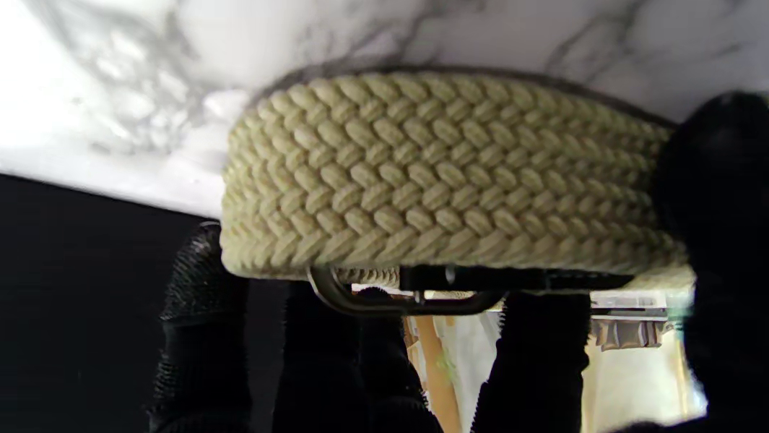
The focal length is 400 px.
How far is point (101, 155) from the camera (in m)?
0.12
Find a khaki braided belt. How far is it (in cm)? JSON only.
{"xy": [401, 169], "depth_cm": 6.3}
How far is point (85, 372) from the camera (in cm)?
14.3
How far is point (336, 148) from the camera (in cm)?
6.5
